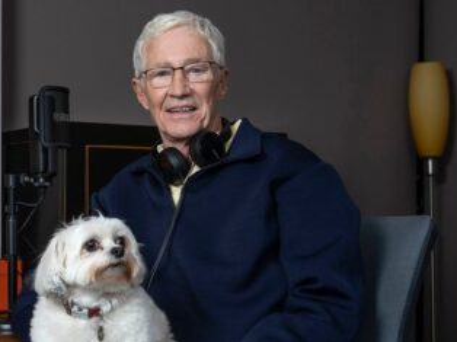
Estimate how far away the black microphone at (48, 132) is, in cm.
238.7
